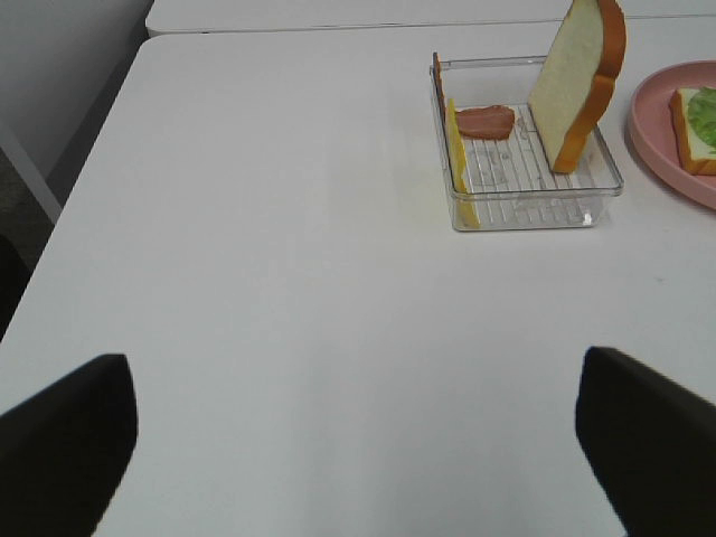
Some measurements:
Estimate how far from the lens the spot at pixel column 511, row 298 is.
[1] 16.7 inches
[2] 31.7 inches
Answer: [1] 16.7 inches
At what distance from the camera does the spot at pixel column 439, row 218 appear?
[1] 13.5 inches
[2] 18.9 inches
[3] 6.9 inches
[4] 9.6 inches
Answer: [2] 18.9 inches
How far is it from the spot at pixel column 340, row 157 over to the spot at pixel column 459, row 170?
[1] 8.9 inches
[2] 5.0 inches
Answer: [2] 5.0 inches
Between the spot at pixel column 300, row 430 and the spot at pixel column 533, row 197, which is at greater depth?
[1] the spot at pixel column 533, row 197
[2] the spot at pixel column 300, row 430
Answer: [1] the spot at pixel column 533, row 197
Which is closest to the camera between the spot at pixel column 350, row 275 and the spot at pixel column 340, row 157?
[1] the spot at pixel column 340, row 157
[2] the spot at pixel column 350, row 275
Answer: [2] the spot at pixel column 350, row 275
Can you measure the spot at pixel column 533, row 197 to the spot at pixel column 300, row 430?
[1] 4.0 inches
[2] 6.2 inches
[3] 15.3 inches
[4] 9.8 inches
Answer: [4] 9.8 inches
